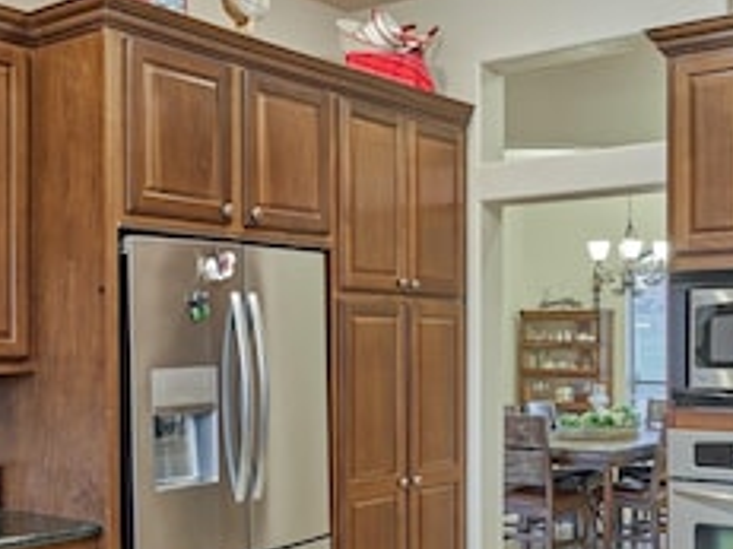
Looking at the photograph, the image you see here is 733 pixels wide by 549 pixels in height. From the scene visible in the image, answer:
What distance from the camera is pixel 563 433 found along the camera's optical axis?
723cm

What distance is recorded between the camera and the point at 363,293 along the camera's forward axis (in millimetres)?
4097

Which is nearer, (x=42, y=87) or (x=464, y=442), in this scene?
(x=42, y=87)

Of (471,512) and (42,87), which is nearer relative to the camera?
(42,87)

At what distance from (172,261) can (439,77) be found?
78.2 inches

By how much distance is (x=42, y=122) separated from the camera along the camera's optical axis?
3.43m

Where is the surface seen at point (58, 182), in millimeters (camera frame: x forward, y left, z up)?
(3367, 940, 276)

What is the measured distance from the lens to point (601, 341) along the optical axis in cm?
1036

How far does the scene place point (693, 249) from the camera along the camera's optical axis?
3.58 metres

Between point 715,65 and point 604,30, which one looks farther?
point 604,30

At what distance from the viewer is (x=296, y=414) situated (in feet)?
12.2

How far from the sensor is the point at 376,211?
13.7 ft

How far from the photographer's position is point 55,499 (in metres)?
3.31

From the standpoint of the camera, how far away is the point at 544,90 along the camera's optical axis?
6.45 metres

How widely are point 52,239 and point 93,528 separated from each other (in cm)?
90

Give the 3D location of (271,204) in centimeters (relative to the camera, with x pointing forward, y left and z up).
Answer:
(374, 32, 23)

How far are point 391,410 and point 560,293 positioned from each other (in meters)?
6.85

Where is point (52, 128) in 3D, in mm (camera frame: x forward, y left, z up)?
(3402, 966, 444)

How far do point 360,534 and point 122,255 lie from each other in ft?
4.85

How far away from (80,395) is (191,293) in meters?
0.46

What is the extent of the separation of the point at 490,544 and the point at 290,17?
8.21 feet
